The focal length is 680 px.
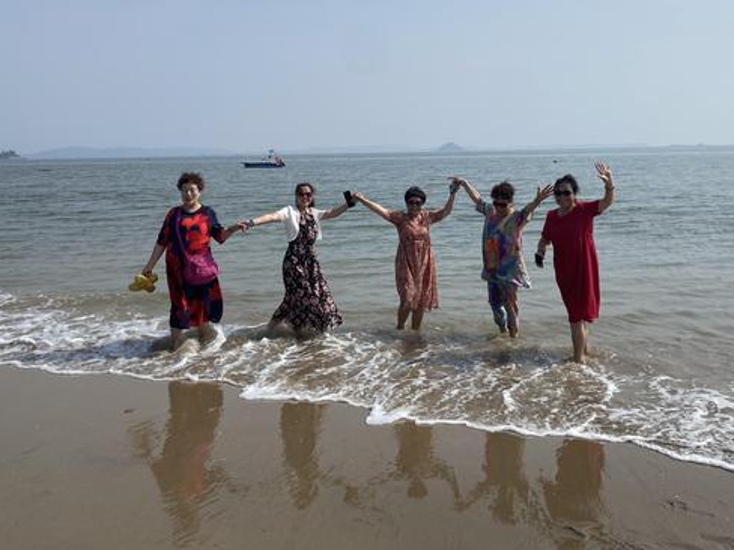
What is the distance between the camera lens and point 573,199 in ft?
19.5

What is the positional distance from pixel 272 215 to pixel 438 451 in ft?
10.1

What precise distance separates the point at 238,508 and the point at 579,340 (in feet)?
12.3

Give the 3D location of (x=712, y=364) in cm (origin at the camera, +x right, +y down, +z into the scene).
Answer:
(317, 82, 619)

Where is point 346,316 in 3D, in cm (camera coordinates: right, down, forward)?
(-25, 52, 861)

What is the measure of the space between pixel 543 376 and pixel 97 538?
386 centimetres

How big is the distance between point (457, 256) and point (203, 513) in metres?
10.2

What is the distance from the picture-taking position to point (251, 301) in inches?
380

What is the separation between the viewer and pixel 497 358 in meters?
6.57

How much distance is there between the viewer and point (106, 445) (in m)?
4.60

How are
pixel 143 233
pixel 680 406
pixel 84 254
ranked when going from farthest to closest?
pixel 143 233, pixel 84 254, pixel 680 406

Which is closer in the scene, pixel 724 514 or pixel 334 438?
pixel 724 514

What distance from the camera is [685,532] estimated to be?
133 inches

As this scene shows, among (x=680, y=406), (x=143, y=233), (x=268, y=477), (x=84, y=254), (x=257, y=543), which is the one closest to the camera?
(x=257, y=543)

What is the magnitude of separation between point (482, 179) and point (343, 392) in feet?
159

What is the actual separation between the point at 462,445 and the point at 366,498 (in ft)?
3.15

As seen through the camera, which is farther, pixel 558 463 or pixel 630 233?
pixel 630 233

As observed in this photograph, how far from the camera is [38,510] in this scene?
371 centimetres

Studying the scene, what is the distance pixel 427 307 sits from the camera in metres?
7.43

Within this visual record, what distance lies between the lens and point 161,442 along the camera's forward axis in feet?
15.3

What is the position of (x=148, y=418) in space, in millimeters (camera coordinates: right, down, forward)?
(-1618, 1064, 5127)

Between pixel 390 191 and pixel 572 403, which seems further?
pixel 390 191

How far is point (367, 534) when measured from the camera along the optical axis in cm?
344
